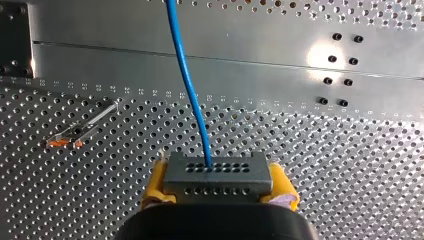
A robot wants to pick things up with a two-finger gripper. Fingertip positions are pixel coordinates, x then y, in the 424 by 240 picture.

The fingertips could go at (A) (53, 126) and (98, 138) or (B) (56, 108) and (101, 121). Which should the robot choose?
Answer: A

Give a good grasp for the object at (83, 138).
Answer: [[70, 115], [84, 150]]

